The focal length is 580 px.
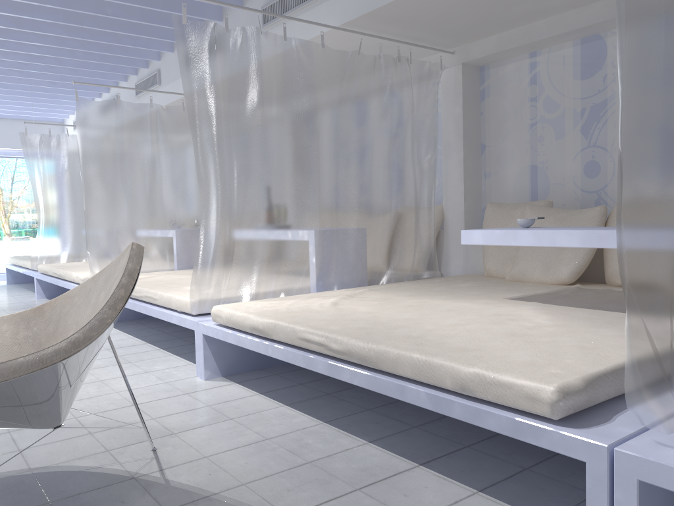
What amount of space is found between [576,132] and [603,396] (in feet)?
8.38

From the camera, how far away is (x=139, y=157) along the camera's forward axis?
506 cm

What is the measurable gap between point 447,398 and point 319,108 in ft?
7.20

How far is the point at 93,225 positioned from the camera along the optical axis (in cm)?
485

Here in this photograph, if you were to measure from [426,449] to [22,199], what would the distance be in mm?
10519

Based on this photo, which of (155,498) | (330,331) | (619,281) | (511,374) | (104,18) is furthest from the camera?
(104,18)

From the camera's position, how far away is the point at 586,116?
11.9 ft

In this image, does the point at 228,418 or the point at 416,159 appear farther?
the point at 416,159

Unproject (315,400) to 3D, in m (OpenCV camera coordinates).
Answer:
(-0.10, 0.67, 2.64)

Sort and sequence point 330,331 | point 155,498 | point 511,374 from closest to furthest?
point 511,374 < point 155,498 < point 330,331

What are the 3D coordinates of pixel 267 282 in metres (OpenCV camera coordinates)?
(-0.39, 0.17, 3.27)

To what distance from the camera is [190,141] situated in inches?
209

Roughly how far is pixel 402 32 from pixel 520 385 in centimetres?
288

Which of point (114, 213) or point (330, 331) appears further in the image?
point (114, 213)

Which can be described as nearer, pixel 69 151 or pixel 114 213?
pixel 114 213

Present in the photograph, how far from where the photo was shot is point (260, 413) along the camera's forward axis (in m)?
2.49

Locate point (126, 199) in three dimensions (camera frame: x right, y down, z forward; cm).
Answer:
(-179, -45, 498)

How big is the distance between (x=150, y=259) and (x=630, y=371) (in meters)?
4.50

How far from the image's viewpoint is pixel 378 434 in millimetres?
2211

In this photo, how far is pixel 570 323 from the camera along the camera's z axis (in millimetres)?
2161

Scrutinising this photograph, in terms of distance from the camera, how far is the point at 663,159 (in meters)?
1.42

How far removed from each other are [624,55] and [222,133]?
2.21m

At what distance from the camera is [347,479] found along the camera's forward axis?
1836mm
